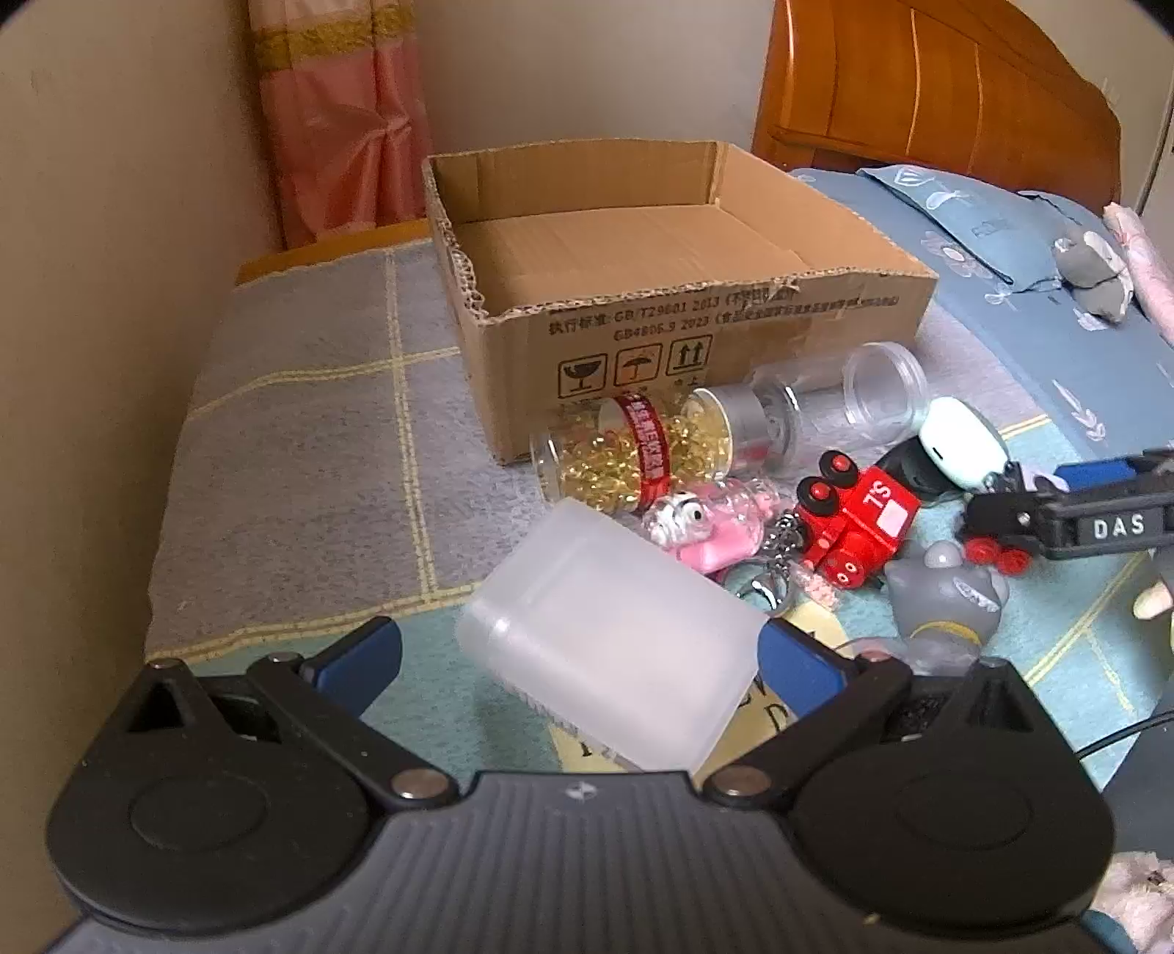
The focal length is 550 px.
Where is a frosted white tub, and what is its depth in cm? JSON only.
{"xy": [610, 654], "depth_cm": 14.8}
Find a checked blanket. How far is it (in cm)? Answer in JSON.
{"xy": [309, 441], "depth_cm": 24.1}
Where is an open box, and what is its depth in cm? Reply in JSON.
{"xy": [661, 294], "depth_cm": 19.2}
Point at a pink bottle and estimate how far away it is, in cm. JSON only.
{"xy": [705, 525], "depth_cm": 19.7}
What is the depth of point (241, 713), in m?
0.077
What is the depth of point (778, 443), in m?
0.217
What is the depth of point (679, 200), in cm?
41.3
